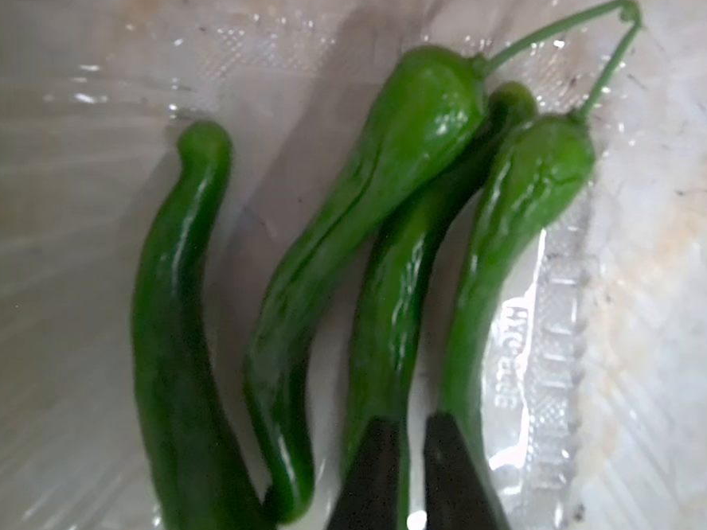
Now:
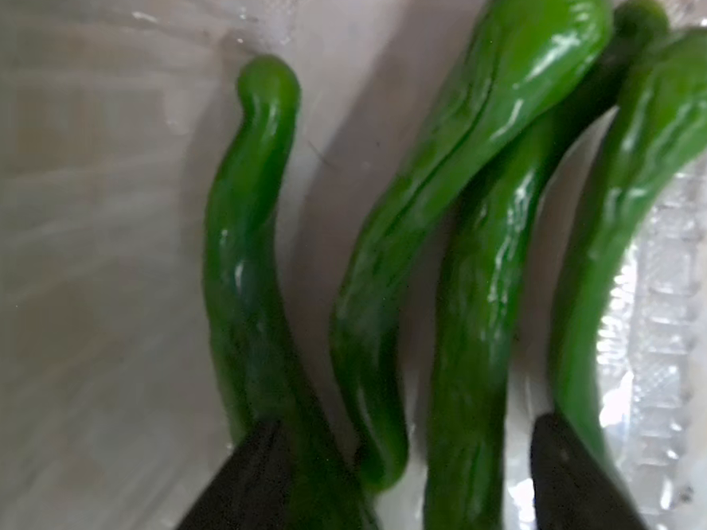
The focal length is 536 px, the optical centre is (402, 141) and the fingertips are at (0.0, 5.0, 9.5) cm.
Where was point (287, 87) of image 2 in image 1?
[222, 149]
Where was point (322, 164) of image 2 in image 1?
[248, 218]
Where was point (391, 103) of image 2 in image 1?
[310, 164]
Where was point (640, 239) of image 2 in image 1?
[532, 285]
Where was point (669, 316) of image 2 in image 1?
[560, 353]
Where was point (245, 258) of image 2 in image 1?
[174, 304]
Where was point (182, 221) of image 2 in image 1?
[119, 272]
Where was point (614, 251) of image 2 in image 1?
[479, 301]
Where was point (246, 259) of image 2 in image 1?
[174, 305]
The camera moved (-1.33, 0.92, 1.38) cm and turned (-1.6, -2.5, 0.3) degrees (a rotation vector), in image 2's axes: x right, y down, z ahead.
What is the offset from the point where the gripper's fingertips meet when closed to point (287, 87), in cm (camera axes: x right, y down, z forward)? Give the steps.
In image 1: (222, 149)
Lens distortion: small
Corrected for the turn = (222, 149) rotated by (1.6, 2.5, -0.3) degrees = (248, 135)
Parallax in y = 135 - 87 = 48 px
Pixels from centre = 135 - 141 = -6 px
Depth = (focal length · move down - pixels from centre · move ahead) / parallax = (536 · 0.92 - (-6) · 1.38) / 48 = (493.12 - (-8.28)) / 48 = 501.4 / 48 = 10.4 cm
Right of the camera = (x - centre x) · depth / focal length = (287 - 402) · 10.4 / 536 = -2.2 cm
Down from the camera = (y - centre y) · depth / focal length = (87 - 141) · 10.4 / 536 = -1.0 cm
From the fingertips = (right, down, depth) - fingertips = (-2.2, -1.0, 10.4) - (0.0, 5.0, 9.5) = (-2.2, -6.0, 0.9) cm
Between the fingers? no
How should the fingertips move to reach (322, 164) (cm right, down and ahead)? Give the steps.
In image 1: (248, 218)
Lens distortion: small
Corrected for the turn = (248, 218) rotated by (1.6, 2.5, -0.3) degrees = (274, 203)
Parallax in x = 274 - 322 = -48 px
Pixels from centre = 274 - 402 = -128 px
Depth = (focal length · move right - pixels from centre · move ahead) / parallax = (536 · (-1.33) - (-128) · 1.38) / (-48) = (-712.88 - (-176.64)) / (-48) = -536.24 / (-48) = 11.2 cm
Right of the camera = (x - centre x) · depth / focal length = (322 - 402) · 11.2 / 536 = -1.7 cm
Down from the camera = (y - centre y) · depth / focal length = (164 - 141) · 11.2 / 536 = 0.5 cm
From the fingertips = (right, down, depth) - fingertips = (-1.7, 0.5, 11.2) - (0.0, 5.0, 9.5) = (-1.7, -4.5, 1.7) cm
Between the fingers? no
